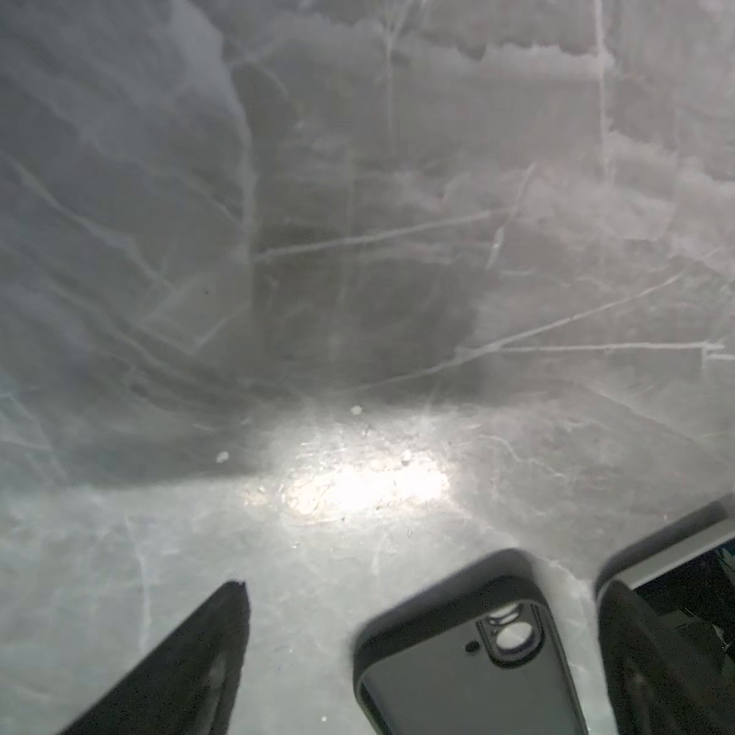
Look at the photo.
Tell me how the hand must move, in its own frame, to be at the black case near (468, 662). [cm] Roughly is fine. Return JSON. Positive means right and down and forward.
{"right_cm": 2, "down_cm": 8, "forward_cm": 3}

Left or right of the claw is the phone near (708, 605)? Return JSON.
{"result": "right"}

